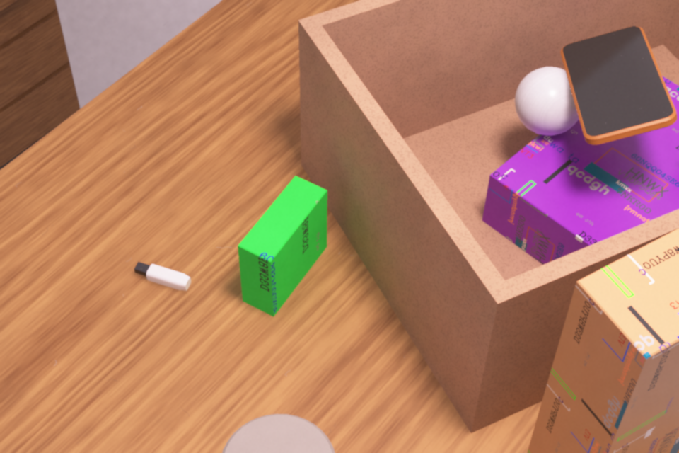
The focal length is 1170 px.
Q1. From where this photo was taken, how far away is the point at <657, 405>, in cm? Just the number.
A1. 66.3

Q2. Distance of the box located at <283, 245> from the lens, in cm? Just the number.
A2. 89.4

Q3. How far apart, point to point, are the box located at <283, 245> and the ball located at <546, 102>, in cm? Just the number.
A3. 24.5

